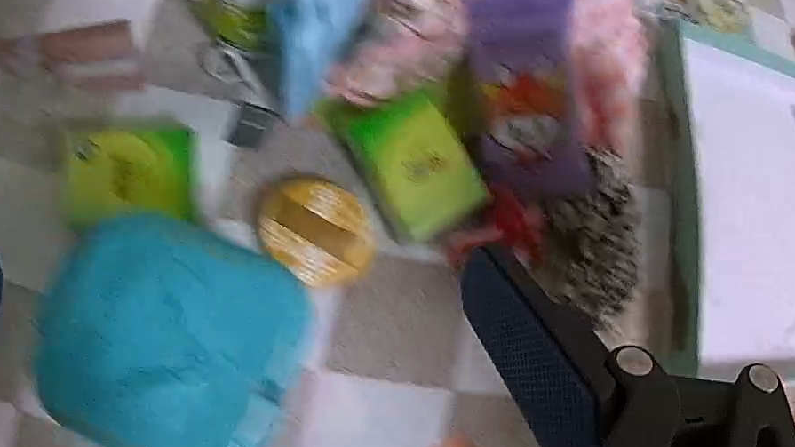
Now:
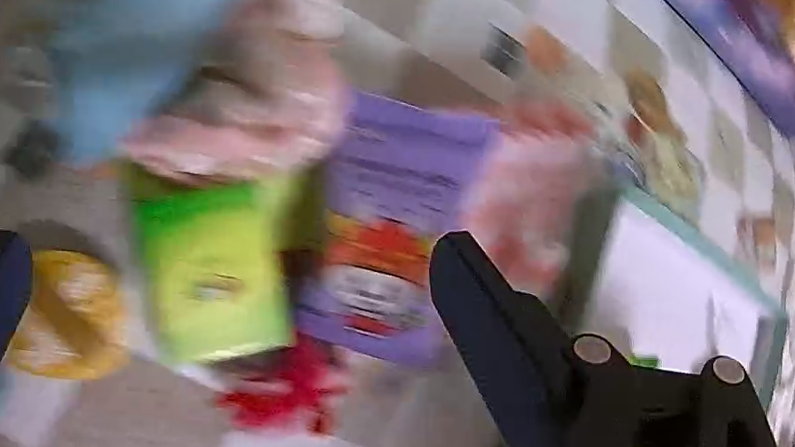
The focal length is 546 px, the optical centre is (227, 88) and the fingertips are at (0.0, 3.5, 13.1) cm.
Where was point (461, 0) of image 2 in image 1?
out of view
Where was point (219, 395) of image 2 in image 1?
[450, 260]
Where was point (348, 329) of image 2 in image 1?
[522, 170]
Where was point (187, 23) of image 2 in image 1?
out of view
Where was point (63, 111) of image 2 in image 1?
[267, 87]
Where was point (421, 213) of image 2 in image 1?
[542, 64]
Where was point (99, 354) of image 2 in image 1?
[356, 253]
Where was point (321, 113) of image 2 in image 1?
[452, 20]
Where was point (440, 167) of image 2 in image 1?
[544, 27]
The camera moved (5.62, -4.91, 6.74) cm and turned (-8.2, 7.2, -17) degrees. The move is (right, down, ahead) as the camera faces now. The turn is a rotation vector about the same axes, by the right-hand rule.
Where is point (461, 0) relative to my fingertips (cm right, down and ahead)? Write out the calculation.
In image 1: out of view, so can't triangulate
Estimated depth ≈ 27.7 cm
Right of the camera ≈ 12.8 cm
Down from the camera ≈ -4.8 cm
Offset = (right, down, depth) − fingertips = (12.8, -4.8, 27.7) − (0.0, 3.5, 13.1) = (12.8, -8.3, 14.6) cm
Between the fingers? no
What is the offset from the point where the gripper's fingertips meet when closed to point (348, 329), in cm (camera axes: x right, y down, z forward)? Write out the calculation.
In image 1: (522, 170)
Lens distortion: large, but it mostly cancels out here
Corrected for the turn = (522, 170) rotated by (8.2, -7.2, 17) degrees = (412, 157)
Shift in y = 157 − 329 = -172 px
Pixels from centre = 157 − 88 = 69 px
Depth = (focal length × move down − pixels from centre × move ahead) / shift = (546 × (-4.91) − 69 × 6.74) / (-172) = (-2680.86 − 465.06) / (-172) = -3145.92 / (-172) = 18.3 cm
Right of the camera ≈ 4.4 cm
Down from the camera ≈ 8.8 cm
Offset = (right, down, depth) − fingertips = (4.4, 8.8, 18.3) − (0.0, 3.5, 13.1) = (4.4, 5.3, 5.2) cm
Between the fingers? no
